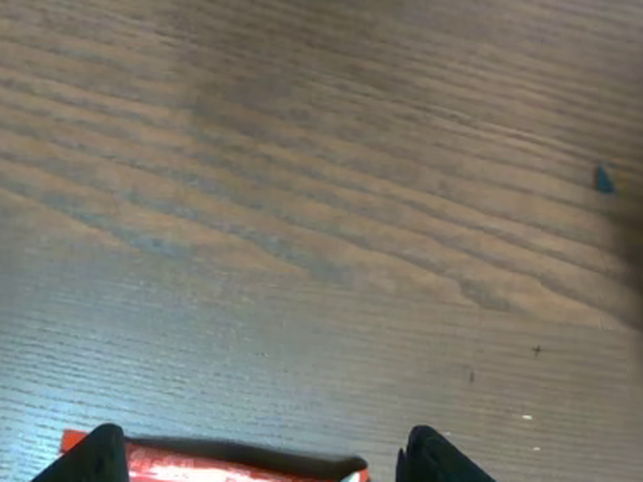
Q: Identify the one closer to the camera: point [582, 183] or point [217, 43].
A: point [217, 43]
Q: Say how far point [402, 223] is from point [387, 197]. (Unit: centimetres) Digits only.
A: 1.5
Q: Distance of point [387, 197] from the lens, in centimetres? Digits only.
A: 29.7
Q: what's the real distance point [541, 99] to point [316, 362]
(Unit: centimetres) Digits only.
A: 17.9
Q: How far away does point [541, 99] sit from the point where this was shot, in centimetres? Digits only.
A: 31.6
Q: How far off is point [316, 362] from whoever took this picture, in centimetres? Digits only.
A: 28.9
Q: Q: distance between point [128, 20] and point [217, 43], in centimetres? Digits only.
A: 4.3
